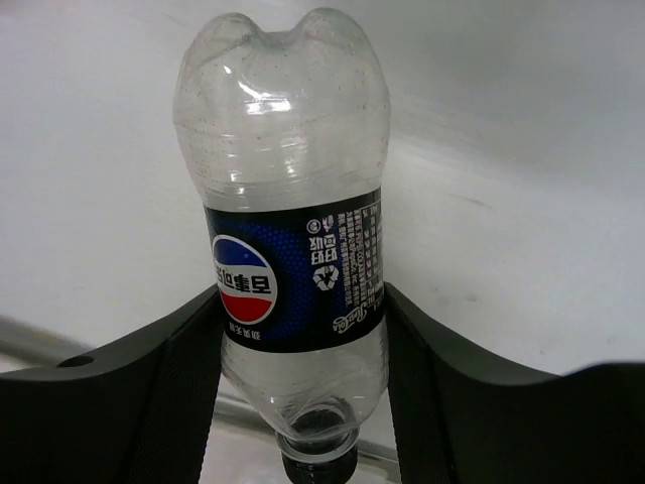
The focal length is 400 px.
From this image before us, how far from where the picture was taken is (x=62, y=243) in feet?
0.784

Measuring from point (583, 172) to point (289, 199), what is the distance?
0.574 feet

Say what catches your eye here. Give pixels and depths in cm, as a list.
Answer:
- dark-label bottle (292, 202): 9.6 cm

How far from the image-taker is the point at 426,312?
8.77 inches

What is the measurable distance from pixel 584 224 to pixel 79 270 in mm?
290

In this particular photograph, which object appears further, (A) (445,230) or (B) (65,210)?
(B) (65,210)

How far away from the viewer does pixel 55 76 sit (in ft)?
0.710

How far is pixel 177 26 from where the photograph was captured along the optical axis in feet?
0.668

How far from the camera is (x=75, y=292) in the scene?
24.6 centimetres

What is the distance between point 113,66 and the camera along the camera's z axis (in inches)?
8.34

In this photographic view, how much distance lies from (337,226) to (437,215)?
0.125m

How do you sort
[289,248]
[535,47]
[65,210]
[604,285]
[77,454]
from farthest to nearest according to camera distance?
[65,210], [604,285], [535,47], [289,248], [77,454]

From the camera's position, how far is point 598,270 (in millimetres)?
208

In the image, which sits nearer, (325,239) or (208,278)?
(325,239)

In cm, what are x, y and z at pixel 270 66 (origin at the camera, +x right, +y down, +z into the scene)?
(-1.3, -4.6, 10.0)

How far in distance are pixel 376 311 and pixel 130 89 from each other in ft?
0.615

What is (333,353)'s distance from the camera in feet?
0.356

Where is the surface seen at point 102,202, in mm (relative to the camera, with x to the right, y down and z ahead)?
(-130, -27, 230)
